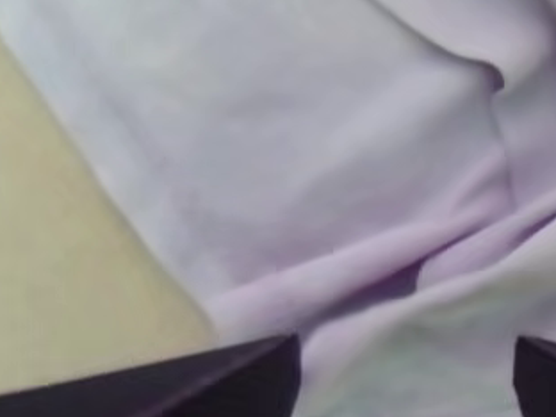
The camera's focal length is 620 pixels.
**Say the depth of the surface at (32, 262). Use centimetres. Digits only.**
16.2

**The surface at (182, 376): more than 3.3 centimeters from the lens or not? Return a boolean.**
True

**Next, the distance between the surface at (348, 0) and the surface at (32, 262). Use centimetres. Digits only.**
10.9

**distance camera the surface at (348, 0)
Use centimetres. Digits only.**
14.5

